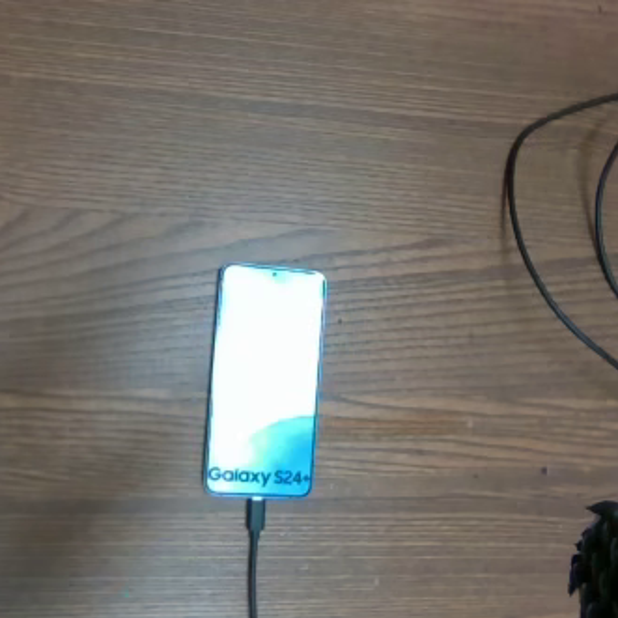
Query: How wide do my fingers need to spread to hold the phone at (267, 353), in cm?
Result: 7.4 centimeters
